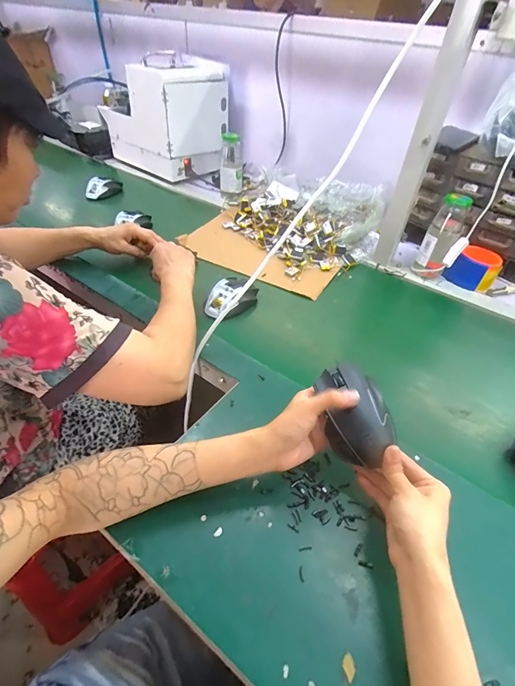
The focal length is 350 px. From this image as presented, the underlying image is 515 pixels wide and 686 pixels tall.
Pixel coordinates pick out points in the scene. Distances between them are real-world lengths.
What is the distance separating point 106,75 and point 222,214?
29.31 inches

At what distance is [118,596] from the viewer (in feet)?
3.101

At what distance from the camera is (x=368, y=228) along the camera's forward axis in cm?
86.3

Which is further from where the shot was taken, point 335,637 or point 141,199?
point 141,199

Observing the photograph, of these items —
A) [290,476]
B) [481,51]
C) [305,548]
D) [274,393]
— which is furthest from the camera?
[481,51]

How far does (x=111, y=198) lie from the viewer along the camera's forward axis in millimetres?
1011

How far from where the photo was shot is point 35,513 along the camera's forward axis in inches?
12.72

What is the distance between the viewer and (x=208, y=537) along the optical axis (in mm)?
376

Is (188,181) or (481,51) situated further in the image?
(188,181)

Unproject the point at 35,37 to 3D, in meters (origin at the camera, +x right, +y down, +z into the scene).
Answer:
(-0.778, -1.074, 1.242)

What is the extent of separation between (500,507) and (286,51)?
1.062 metres

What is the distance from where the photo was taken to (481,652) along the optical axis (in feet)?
1.050

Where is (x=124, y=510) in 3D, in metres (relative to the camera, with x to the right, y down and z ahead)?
(-0.136, 0.171, 0.360)

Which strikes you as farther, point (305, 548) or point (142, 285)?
point (142, 285)

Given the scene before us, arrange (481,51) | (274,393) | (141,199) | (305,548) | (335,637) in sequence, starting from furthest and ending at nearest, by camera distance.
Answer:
1. (141,199)
2. (481,51)
3. (274,393)
4. (305,548)
5. (335,637)

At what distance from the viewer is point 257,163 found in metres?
1.130

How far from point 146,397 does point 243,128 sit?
98.0 centimetres

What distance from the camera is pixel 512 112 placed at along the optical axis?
626 millimetres

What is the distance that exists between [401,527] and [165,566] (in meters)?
0.233

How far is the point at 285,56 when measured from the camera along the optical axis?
89.6cm

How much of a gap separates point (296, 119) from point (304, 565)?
43.21 inches

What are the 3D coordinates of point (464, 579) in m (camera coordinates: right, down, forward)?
(0.216, 0.247, 0.370)

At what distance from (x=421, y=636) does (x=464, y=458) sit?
0.237m
